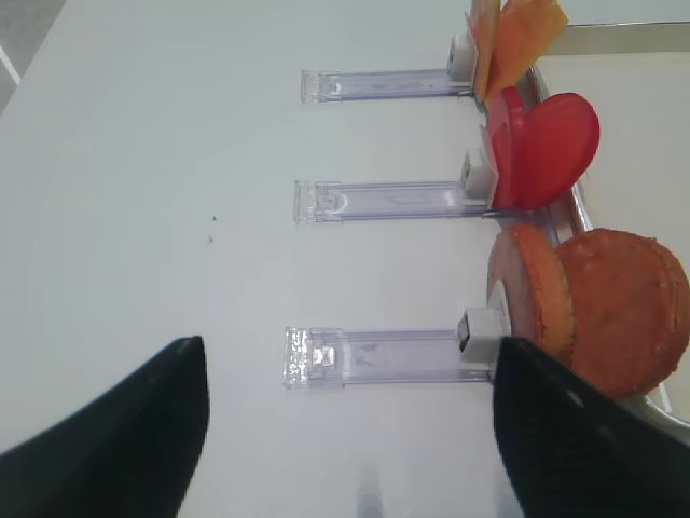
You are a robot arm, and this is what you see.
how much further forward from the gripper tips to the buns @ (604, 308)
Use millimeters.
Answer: 142mm.
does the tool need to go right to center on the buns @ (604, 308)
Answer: Yes.
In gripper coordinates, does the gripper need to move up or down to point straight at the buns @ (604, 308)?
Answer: Down.
